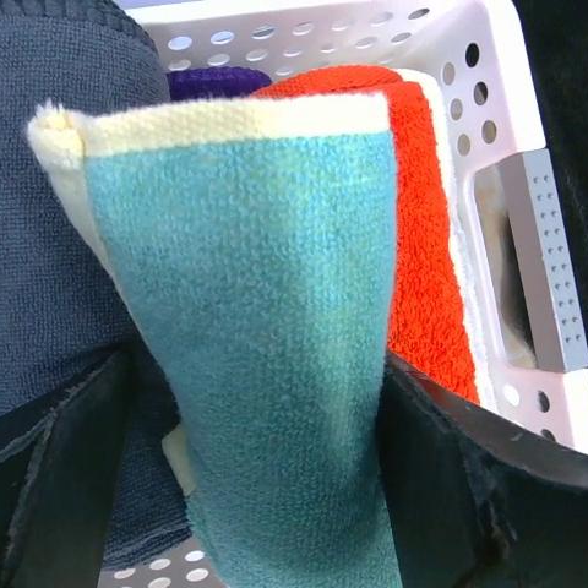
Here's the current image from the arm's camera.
> Tell me the distance from the viewpoint to the towel at x=216, y=190. Reply in plain English.
The camera sees the towel at x=216, y=190 at a depth of 8.1 cm.
> What lateral correction lines the TCP up with the towel at x=216, y=190? Reply in plain English.
Seen from the wrist camera, the towel at x=216, y=190 is offset from the fingertips by 0.5 cm to the left.
